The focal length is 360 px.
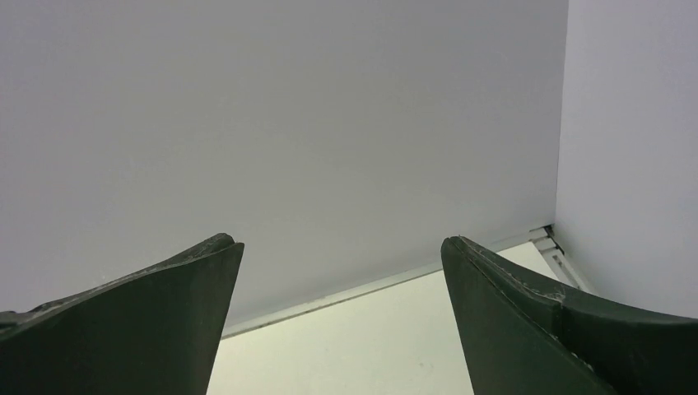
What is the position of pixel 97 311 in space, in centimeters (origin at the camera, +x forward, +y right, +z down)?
(6.8, -4.8, 2.2)

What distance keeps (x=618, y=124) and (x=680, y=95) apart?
95mm

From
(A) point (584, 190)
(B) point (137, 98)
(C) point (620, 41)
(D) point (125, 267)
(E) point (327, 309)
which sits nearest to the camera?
(C) point (620, 41)

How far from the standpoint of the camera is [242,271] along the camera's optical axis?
0.68 m

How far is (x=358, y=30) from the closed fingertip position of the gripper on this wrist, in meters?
0.37

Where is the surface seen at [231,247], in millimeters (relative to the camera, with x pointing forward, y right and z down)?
(142, -46, 20)

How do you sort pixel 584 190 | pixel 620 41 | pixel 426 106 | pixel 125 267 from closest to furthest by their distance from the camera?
pixel 620 41 < pixel 426 106 < pixel 584 190 < pixel 125 267

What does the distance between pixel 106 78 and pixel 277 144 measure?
0.739ft

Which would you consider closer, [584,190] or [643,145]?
[643,145]

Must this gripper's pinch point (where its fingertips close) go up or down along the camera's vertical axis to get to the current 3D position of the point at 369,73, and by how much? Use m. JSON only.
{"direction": "up", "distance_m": 0.183}

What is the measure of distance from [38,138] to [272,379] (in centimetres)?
54.1

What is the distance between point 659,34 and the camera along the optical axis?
34.7cm

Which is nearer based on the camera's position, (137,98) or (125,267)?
(137,98)

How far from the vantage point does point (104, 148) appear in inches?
19.41

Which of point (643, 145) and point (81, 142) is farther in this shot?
point (81, 142)

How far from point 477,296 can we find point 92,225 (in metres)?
0.65

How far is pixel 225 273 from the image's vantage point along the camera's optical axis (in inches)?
5.34

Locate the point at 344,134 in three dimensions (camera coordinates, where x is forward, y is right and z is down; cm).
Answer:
(52.9, -0.3, -9.2)

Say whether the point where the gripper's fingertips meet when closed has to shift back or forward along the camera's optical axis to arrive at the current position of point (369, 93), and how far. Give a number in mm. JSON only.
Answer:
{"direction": "forward", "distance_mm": 345}

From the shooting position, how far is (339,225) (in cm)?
64.7

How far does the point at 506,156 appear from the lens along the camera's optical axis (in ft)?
1.96

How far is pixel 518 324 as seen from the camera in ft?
0.28

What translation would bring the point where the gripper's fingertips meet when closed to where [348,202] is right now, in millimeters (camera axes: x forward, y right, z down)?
(466, 7, -8)

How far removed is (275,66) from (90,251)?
468 millimetres

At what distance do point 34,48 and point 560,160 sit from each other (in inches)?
29.83

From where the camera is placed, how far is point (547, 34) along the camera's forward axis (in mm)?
473

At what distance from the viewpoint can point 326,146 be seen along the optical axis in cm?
53.9
